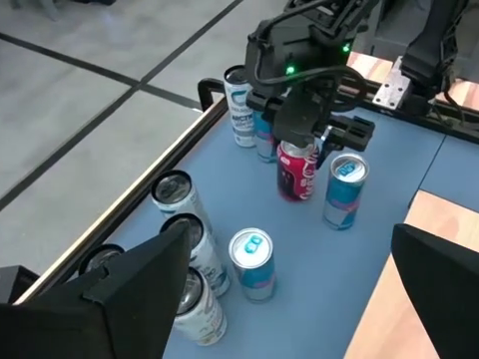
Q1. If you pan a magnifier downward starting at the photo's top edge, which of the red can at (296, 159) or the silver can at (250, 243) does it pass over first?
A1. the red can

Q2. On the horizontal interval spanning the centers of the blue-topped can at (348, 168) and the silver can at (250, 243), which end, right or left, is the blue-topped can at (348, 168) at?
A2. right

Q3. If rows were numbered upward starting from the bottom edge, which of the silver can at (250, 243) or the red can at (296, 159) would be in a lower-numbered row?
A3. the silver can

Q4. Looking through the back of a transparency of this image, is the blue-topped can at (348, 168) on the right or left of the silver can at (250, 243)?
A4. left

